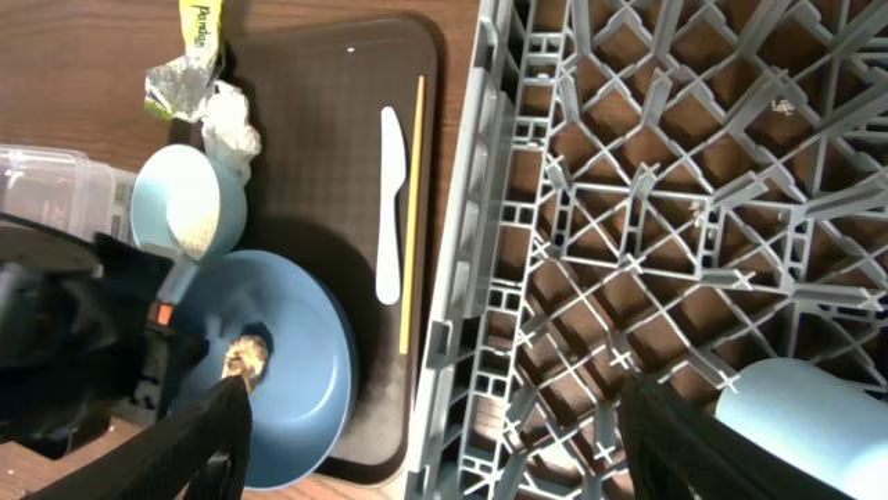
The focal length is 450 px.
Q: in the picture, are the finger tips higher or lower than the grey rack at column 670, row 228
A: lower
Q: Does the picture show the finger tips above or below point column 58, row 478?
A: above
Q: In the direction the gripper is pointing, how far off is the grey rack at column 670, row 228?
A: roughly 216 mm
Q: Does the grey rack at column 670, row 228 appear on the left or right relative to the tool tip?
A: right
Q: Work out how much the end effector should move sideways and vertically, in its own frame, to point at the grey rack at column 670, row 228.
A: right by 158 mm / down by 45 mm
